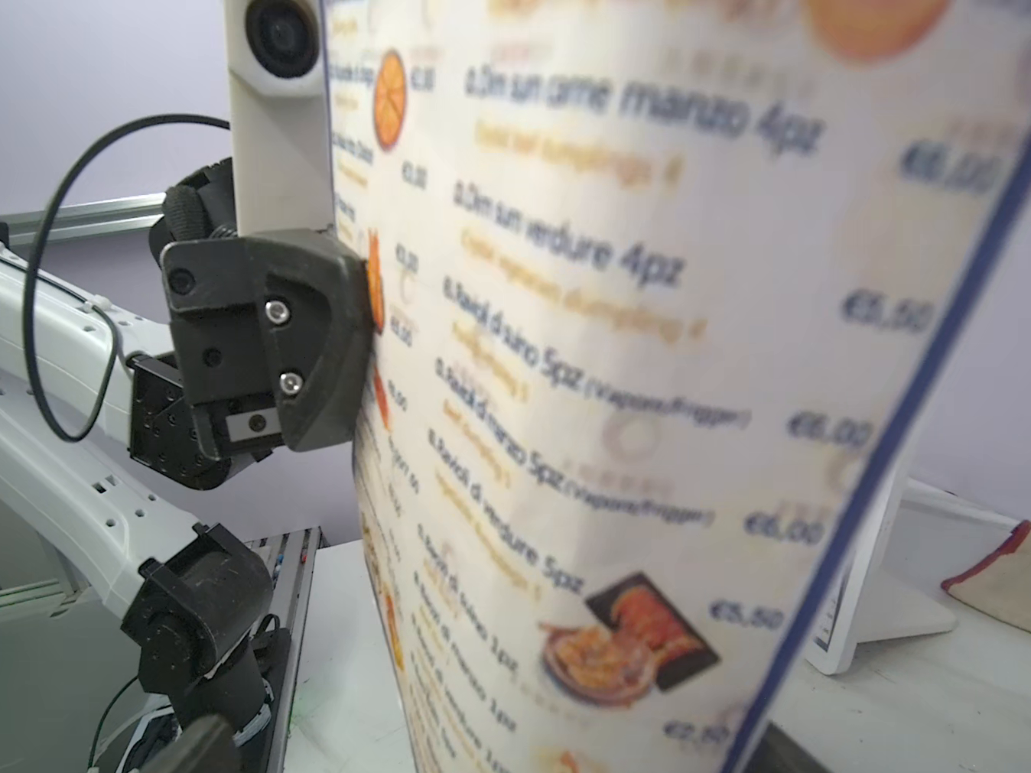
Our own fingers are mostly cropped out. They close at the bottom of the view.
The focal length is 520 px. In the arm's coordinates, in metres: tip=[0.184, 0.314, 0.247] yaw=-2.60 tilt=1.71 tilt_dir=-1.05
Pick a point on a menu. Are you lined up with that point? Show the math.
Menu: at (675, 215)
Where the gripper would land if lowered straight down: (474, 741)
Error right in the image ≈ 0.026 m
Error up in the image ≈ -0.024 m (measured in the arm's xy plane; from this camera angle, the point appears above the landing spot)
Image right, in the arm's axes = (cos(yaw), sin(yaw)) = (cos(-2.60), sin(-2.60)) = (-0.857, -0.516)
Image up, in the arm's axes = (-sin(yaw), cos(yaw)) = (0.516, -0.857)
Move = error right × image right + error up × image up = 0.026 × (-0.857, -0.516) + (-0.024) × (0.516, -0.857) = (-0.035, 0.007) m
Target = tip + move = (0.184, 0.314) + (-0.035, 0.007) = (0.149, 0.321) m
Length of the move = √((-0.035)² + 0.007²) = 0.036 m
Lined up (within 0.02 m)? 0.036 ≥ 0.02, so no
